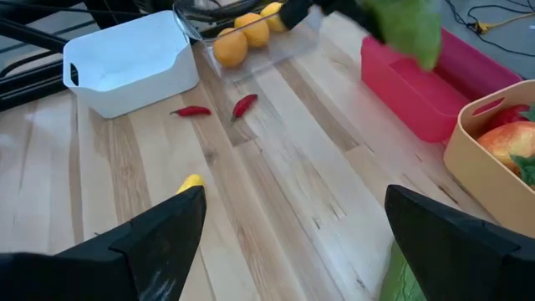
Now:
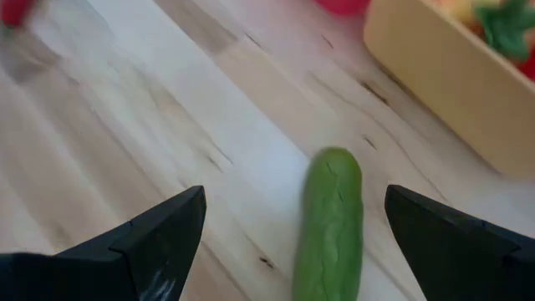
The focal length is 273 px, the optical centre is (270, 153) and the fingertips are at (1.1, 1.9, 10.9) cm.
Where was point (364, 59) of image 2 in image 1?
[442, 172]
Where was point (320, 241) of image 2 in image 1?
[402, 269]
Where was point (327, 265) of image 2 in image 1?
[407, 283]
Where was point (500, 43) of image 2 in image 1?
[533, 179]
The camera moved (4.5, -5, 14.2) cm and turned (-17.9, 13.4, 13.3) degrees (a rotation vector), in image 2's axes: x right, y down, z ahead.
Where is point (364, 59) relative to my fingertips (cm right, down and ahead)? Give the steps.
In image 1: (442, 172)
Lens distortion: small
Corrected for the turn = (442, 172) rotated by (17.9, -13.4, -13.3) degrees = (359, 57)
Parallax in x = 359 - 364 = -5 px, too small to triangulate
Estimated depth ≈ 23.1 cm
Right of the camera = (x - centre x) × depth / focal length = (364 - 270) × 23.1 / 273 = 8.0 cm
Down from the camera = (y - centre y) × depth / focal length = (59 - 153) × 23.1 / 273 = -8.0 cm
Offset = (right, down, depth) - fingertips = (8.0, -8.0, 23.1) - (1.1, 1.9, 10.9) = (6.9, -9.9, 12.2) cm
If I closed now, would that point be between the fingertips? no
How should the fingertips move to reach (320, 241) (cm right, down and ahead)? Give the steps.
In image 1: (402, 269)
Lens distortion: small
Corrected for the turn = (402, 269) rotated by (17.9, -13.4, -13.3) degrees = (335, 151)
Parallax in y = 151 - 241 = -90 px
Pixels from centre = 151 - 153 = -2 px
Depth = (focal length × move down - pixels from centre × move ahead) / parallax = (273 × (-5) - (-2) × 14.2) / (-90) = (-1365 - (-28.4)) / (-90) = -1336.6 / (-90) = 14.9 cm
Right of the camera = (x - centre x) × depth / focal length = (320 - 270) × 14.9 / 273 = 2.7 cm
Down from the camera = (y - centre y) × depth / focal length = (241 - 153) × 14.9 / 273 = 4.8 cm
Offset = (right, down, depth) - fingertips = (2.7, 4.8, 14.9) - (1.1, 1.9, 10.9) = (1.6, 2.9, 4.0) cm
If I closed now, would that point be between the fingertips? no
